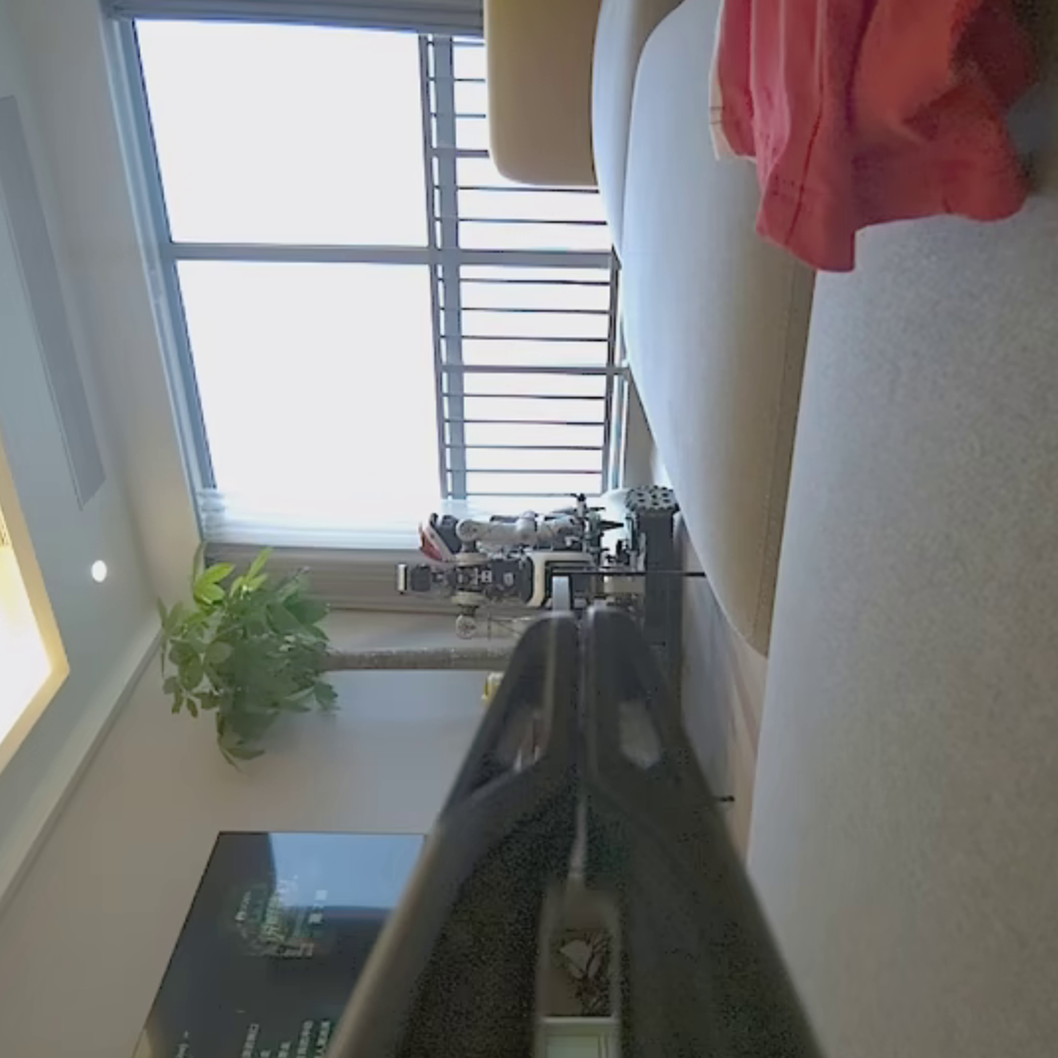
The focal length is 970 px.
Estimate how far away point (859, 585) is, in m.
0.337
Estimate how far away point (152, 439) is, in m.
4.196
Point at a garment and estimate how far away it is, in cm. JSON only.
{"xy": [883, 8], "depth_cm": 19.3}
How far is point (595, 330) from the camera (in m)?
4.317
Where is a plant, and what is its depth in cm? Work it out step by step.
Pixel: (249, 646)
Edge pixels: (238, 566), (255, 754)
Size in the image = sqrt((255 - 238)^2 + (754 - 566)^2) = 189 px
Actual size ≈ 76.7 cm
Depth = focal length * actual size / size in the image = 970 * 76.7 / 189 = 393.6 cm
